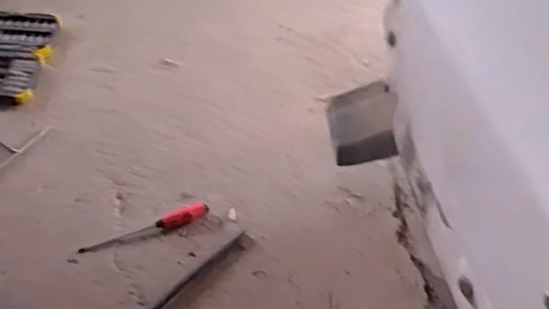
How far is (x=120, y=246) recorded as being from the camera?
1140 millimetres

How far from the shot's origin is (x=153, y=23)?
188.9 cm

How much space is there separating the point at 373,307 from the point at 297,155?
14.35 inches

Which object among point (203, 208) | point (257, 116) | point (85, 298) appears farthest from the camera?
point (257, 116)

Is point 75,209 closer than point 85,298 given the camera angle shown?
No

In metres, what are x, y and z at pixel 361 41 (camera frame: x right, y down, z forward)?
(0.213, -0.280, 1.510)

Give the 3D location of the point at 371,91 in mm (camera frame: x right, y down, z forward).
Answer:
(137, -89, 864)

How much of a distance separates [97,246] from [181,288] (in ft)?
0.63

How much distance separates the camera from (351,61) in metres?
1.50

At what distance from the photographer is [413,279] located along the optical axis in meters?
1.16

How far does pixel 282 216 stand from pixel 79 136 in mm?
484

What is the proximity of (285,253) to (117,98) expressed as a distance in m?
0.55

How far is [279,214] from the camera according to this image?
4.032ft

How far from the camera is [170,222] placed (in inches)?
46.03

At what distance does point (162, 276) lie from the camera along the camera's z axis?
1092mm

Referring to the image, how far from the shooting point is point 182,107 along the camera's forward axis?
1367mm

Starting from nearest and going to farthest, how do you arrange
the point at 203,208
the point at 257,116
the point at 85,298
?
the point at 85,298 → the point at 203,208 → the point at 257,116

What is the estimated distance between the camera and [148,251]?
1130 millimetres

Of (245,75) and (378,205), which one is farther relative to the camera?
(245,75)

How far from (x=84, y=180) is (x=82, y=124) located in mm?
166

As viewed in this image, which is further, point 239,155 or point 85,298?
point 239,155

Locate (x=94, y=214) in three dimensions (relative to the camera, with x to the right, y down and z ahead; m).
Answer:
(-0.368, 0.123, 1.186)

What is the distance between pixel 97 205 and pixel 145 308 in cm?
26.6
